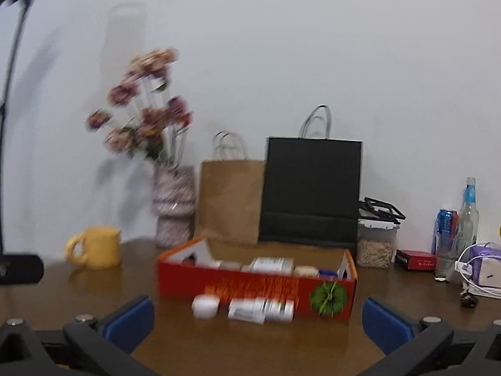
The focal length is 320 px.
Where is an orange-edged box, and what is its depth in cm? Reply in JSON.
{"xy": [187, 272], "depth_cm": 52.0}
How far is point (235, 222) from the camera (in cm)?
91.6
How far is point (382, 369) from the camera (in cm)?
6.5
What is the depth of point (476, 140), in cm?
79.3
